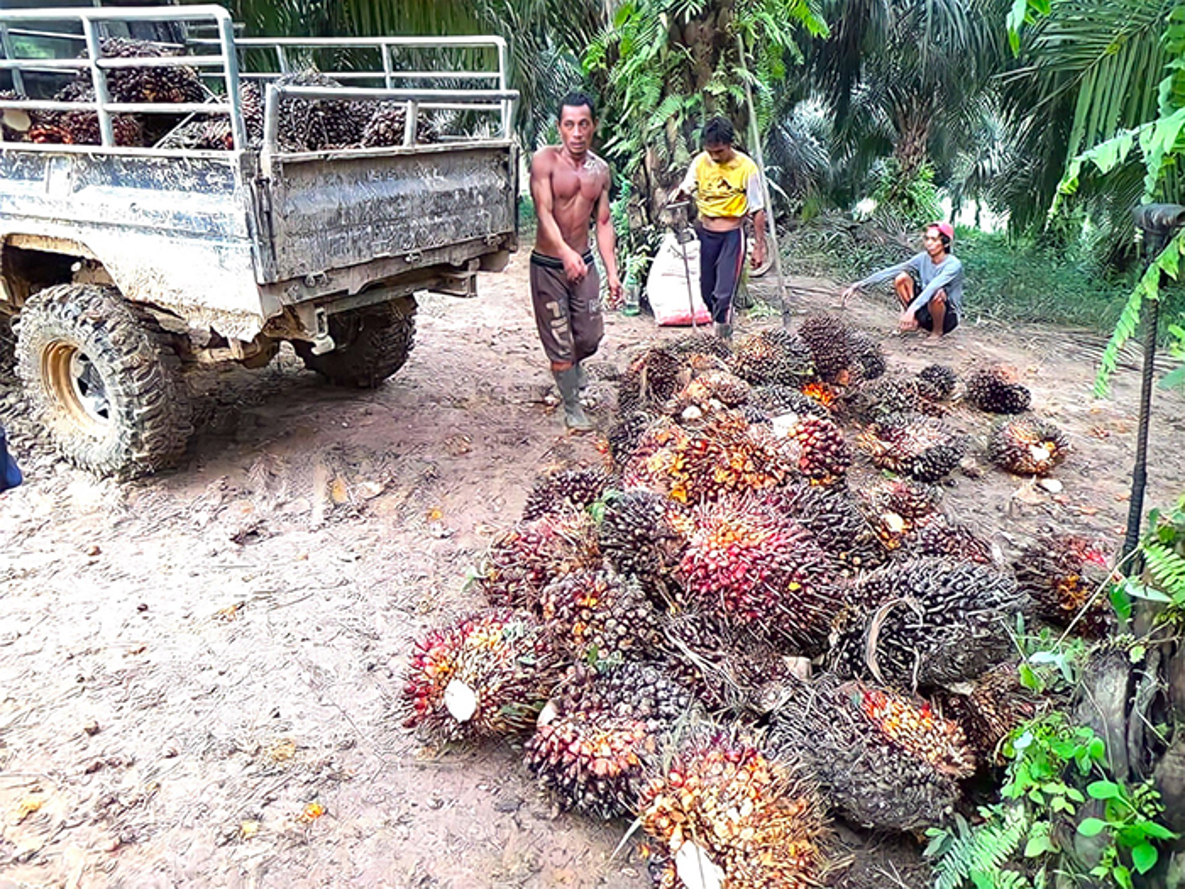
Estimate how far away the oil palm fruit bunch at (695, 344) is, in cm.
490.6
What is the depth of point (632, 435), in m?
4.148
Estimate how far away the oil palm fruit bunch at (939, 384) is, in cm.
530.5
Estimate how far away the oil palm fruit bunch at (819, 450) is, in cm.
326.6
